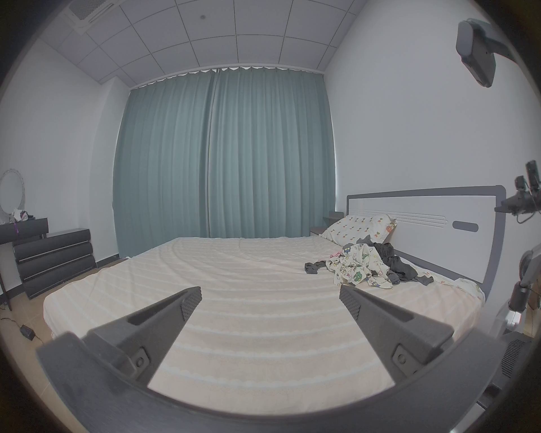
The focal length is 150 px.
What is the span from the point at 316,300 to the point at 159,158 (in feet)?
7.501

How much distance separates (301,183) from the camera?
6.116ft

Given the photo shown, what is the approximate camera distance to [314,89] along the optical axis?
5.692ft

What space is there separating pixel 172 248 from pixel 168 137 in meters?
1.536

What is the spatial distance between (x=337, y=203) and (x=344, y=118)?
1111mm

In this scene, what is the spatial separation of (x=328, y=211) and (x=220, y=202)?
1452 mm

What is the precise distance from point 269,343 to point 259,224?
154.2 centimetres

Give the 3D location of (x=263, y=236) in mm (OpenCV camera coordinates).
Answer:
(-76, 254, 1845)

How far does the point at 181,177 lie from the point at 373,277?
2112 millimetres

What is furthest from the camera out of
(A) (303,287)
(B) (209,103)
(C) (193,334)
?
(B) (209,103)

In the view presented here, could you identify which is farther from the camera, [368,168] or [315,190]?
[315,190]

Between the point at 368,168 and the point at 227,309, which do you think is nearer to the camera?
the point at 227,309

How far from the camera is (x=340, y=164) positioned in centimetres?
172.2

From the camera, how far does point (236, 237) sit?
1809 millimetres

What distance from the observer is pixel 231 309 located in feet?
1.472

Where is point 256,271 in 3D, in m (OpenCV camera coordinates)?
(-0.067, 0.299, 0.758)

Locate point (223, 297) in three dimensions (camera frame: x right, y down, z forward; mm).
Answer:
(-180, 319, 515)

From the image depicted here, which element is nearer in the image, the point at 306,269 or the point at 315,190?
the point at 306,269

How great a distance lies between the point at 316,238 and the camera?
144.9 centimetres

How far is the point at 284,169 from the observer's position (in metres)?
1.809

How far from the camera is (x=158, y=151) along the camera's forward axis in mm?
1607

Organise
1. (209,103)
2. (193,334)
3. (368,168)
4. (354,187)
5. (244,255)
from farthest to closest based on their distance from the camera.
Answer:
1. (209,103)
2. (354,187)
3. (368,168)
4. (244,255)
5. (193,334)

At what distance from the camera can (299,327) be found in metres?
0.366
